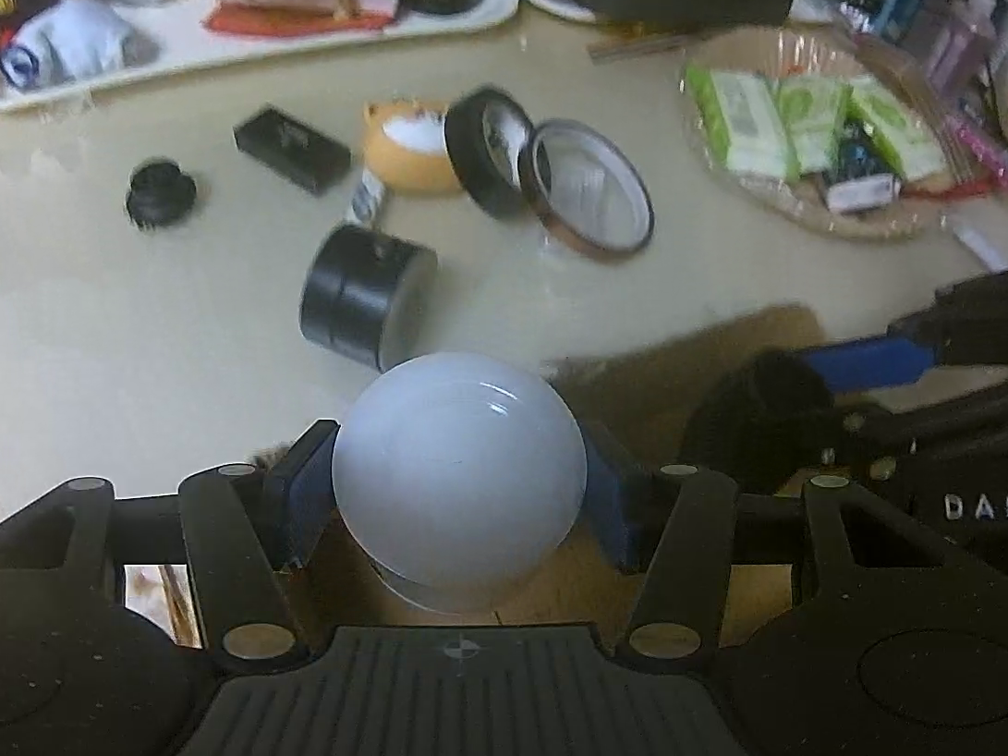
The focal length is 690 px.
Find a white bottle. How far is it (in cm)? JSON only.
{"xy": [457, 451], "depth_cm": 12.6}
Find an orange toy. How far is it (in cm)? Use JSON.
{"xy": [406, 146], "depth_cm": 34.4}
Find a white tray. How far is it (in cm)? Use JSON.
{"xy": [115, 81], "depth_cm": 39.3}
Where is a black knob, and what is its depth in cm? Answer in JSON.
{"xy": [162, 201], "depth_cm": 33.9}
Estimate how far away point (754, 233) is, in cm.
40.0
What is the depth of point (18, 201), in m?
0.349
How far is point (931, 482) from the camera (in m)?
0.122
